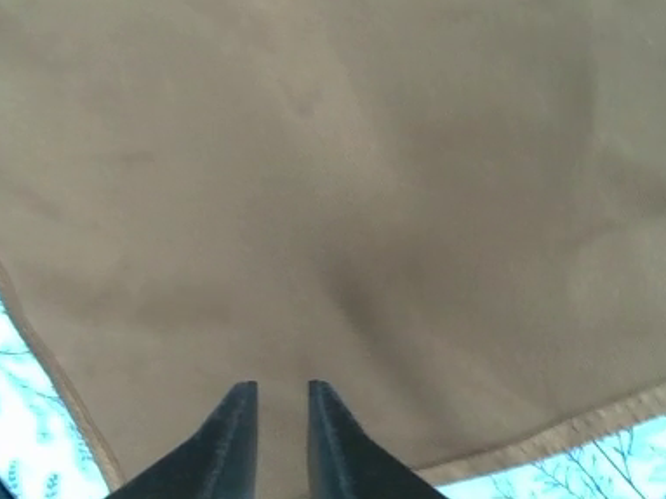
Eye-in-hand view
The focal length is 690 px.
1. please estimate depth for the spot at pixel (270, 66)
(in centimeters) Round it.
The camera is 19 cm from the spot at pixel (270, 66).
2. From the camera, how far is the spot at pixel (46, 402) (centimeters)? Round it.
It's roughly 24 cm from the lens.
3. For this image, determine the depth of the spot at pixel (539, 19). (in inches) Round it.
6 in from the camera.
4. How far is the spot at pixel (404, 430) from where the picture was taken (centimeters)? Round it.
Maybe 20 cm.
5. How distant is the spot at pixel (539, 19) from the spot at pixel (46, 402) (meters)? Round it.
approx 0.20 m
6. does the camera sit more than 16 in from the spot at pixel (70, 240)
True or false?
False
